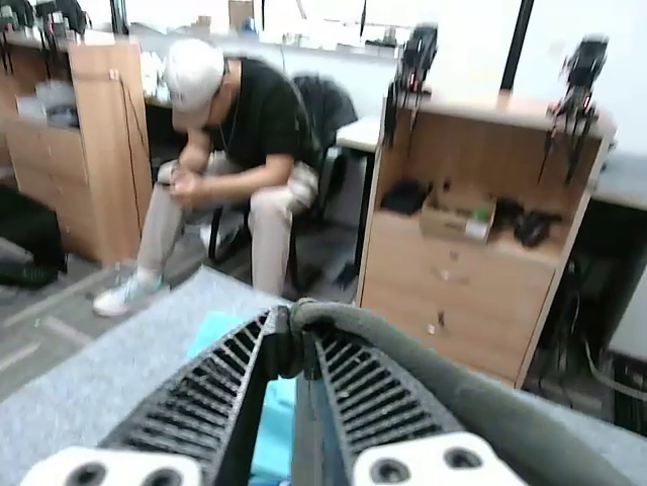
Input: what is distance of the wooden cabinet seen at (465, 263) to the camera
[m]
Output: About 1.25 m from the camera.
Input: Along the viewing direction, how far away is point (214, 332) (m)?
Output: I'd say 0.69 m.
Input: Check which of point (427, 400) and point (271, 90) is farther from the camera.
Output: Point (271, 90) sits farther back.
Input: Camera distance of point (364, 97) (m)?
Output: Estimated at 2.03 m.
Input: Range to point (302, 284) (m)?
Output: Estimated at 1.94 m.
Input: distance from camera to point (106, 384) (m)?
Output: 0.60 m.
